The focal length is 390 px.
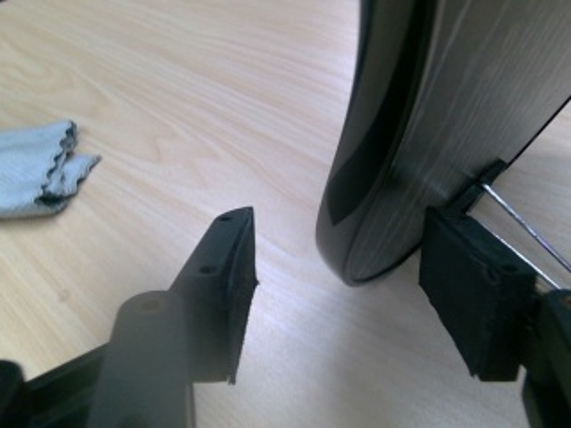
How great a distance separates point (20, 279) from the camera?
0.196 m

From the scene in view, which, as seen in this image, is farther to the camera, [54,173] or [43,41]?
[43,41]

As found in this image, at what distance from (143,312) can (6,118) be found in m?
0.299

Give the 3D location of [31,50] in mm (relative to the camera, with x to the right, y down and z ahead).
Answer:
(-227, -147, 356)

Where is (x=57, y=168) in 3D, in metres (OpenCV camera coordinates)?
(-0.133, -0.027, 0.234)

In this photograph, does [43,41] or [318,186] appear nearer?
[318,186]

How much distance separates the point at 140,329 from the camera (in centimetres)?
6.3

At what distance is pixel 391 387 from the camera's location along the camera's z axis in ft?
0.471

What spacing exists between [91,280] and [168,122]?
0.398 feet

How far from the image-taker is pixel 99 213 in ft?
0.718

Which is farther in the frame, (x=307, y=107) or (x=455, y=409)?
(x=307, y=107)

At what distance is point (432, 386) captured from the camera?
142 millimetres

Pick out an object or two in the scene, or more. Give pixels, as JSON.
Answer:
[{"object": "mirror", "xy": [463, 116]}]

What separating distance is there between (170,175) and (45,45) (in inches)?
9.35

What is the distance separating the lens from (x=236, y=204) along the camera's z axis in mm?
211

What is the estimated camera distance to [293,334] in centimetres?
16.1

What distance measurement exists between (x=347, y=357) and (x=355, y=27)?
0.276 metres

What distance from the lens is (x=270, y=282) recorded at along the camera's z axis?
0.178 metres
